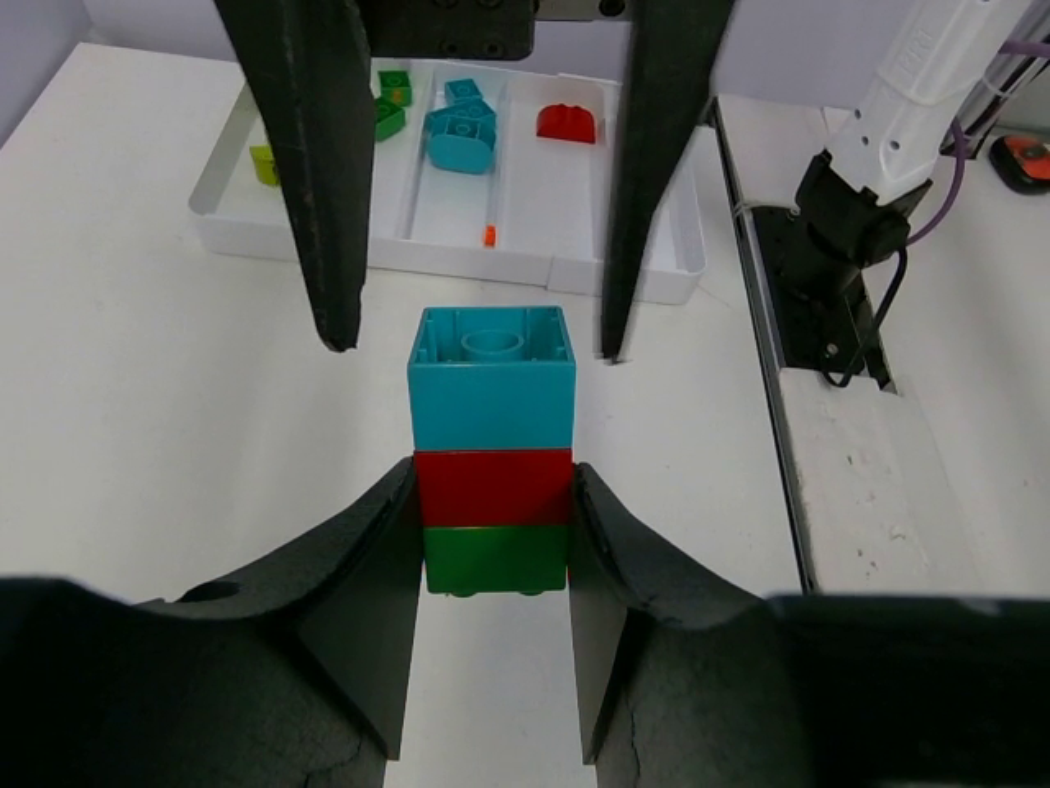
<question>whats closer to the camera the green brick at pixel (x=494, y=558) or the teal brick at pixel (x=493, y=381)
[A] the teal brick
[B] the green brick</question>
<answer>[A]</answer>
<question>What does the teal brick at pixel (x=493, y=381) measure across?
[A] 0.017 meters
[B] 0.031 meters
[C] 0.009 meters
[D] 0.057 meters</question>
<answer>[B]</answer>
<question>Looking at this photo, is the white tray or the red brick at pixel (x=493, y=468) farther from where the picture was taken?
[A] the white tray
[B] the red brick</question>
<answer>[A]</answer>
